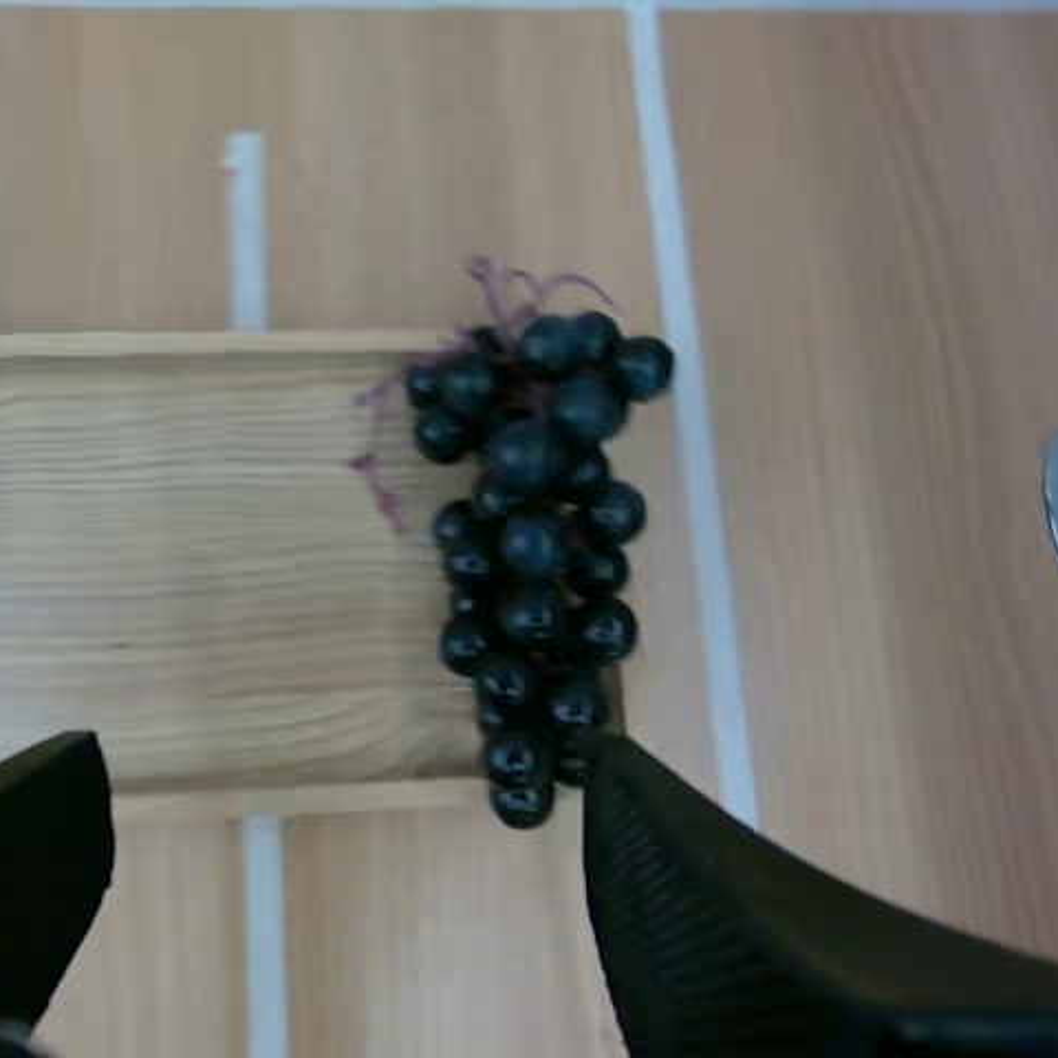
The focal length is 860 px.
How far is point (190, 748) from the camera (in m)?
0.281
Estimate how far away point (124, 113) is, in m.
0.329
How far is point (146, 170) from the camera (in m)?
0.325
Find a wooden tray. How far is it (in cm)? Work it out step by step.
Position in the image: (115, 534)
Edge pixels: (131, 336), (147, 819)
Size in pixels = sqrt((147 - 131)**2 + (819 - 336)**2) = 483 px
True size ~ 15.7 cm
Depth = focal length * true size / size in pixels = 860 * 15.7 / 483 = 28.0 cm
